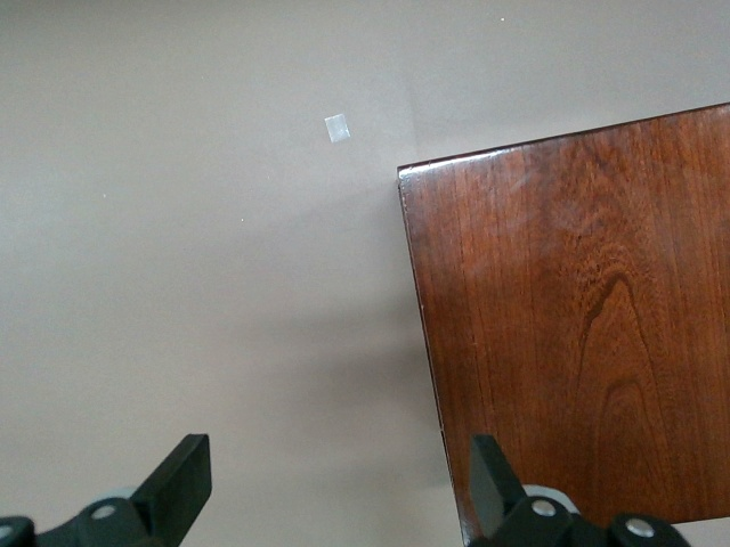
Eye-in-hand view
Prompt: The box located at column 582, row 320: how far in front of the fingers, along the direction the hand points (cm)?
Response: 19.2 cm

Prompt: What vertical offset, in the gripper frame, lies between the box located at column 582, row 320 and the gripper's approach axis (cm)?
Response: 1.1 cm up

Prompt: lateral offset of the box located at column 582, row 320 from the gripper fingers (cm)?
Response: 18.2 cm to the right

